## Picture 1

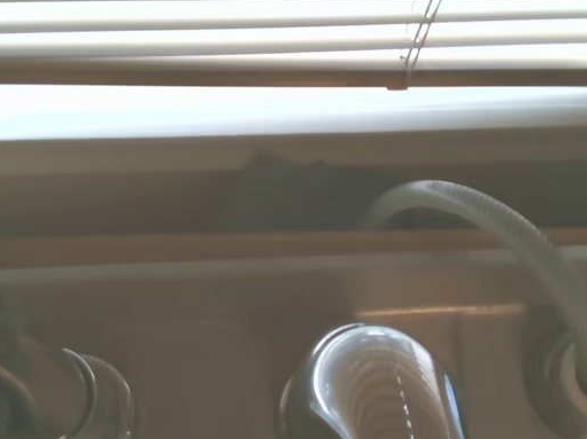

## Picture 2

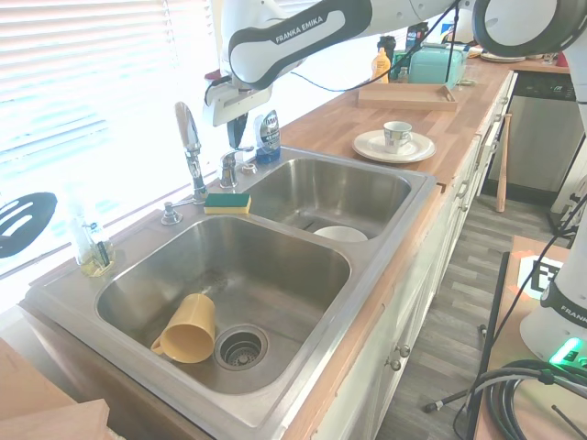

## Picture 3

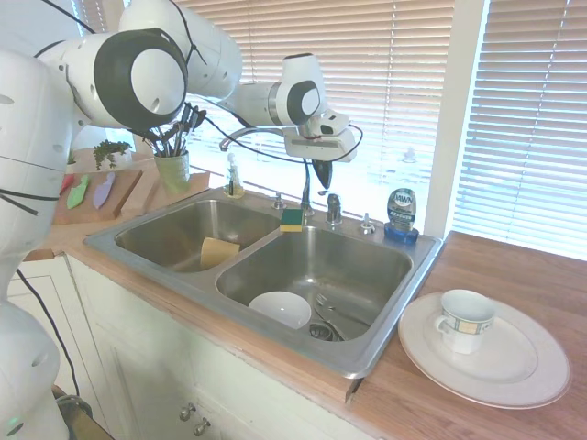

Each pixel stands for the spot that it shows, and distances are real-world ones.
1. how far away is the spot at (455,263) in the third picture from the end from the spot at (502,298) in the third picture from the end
2.4 cm
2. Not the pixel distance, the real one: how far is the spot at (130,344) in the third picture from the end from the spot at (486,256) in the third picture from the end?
15.5 cm
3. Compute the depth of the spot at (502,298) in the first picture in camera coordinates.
29.4 cm
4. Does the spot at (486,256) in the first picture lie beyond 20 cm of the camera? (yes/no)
Yes
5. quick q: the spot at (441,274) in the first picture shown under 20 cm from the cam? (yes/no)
No
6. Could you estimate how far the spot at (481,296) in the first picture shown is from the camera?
29.4 cm
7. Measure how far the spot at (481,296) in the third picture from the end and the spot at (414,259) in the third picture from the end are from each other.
3.2 cm
